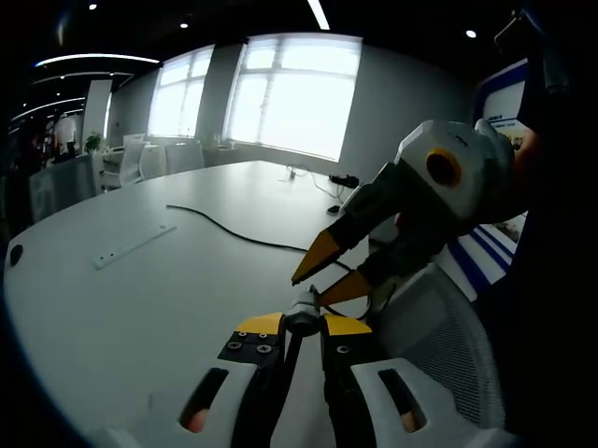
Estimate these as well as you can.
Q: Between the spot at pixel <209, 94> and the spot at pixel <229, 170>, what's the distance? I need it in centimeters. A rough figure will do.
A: 234cm
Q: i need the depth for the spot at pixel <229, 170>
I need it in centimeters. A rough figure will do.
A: 141cm
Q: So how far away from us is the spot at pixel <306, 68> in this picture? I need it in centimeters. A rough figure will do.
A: 197cm
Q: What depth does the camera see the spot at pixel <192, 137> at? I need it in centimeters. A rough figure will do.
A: 292cm
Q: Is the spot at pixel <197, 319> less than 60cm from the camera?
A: yes
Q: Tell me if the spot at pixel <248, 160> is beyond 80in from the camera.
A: yes
